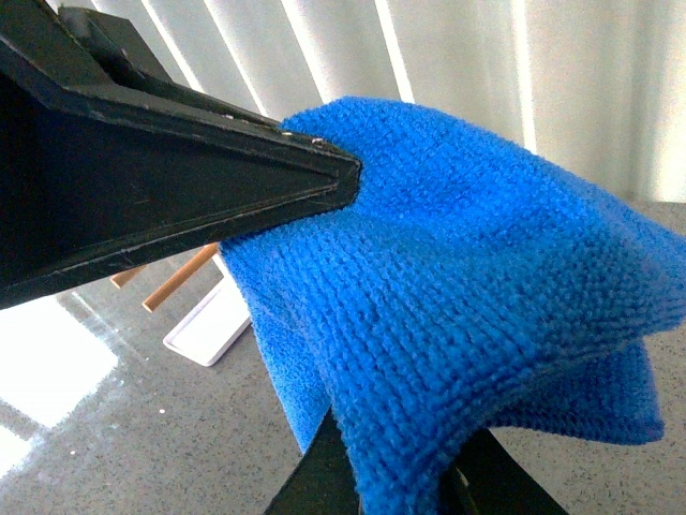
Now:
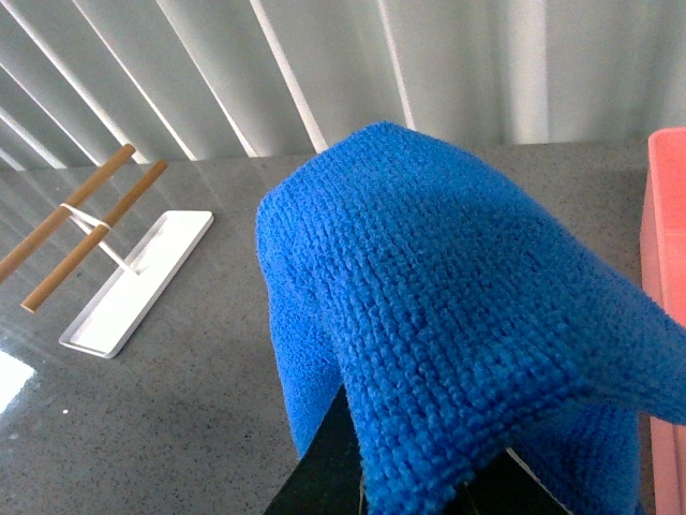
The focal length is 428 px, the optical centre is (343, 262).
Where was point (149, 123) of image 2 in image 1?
hidden
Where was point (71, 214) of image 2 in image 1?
hidden
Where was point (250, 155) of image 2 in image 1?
hidden
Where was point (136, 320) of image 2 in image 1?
[236, 333]
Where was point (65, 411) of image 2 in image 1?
[162, 411]
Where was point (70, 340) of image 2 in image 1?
[172, 342]
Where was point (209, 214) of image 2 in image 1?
hidden
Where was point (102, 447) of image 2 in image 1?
[192, 454]
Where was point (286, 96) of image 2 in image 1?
hidden
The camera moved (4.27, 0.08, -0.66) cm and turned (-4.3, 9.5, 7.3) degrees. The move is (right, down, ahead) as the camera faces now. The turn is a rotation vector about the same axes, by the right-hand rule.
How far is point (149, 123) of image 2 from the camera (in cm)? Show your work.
In image 1: hidden, so can't triangulate
Depth by eye ≈ 78.4 cm
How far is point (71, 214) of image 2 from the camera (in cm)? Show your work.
In image 1: hidden, so can't triangulate
Depth by eye ≈ 53.5 cm
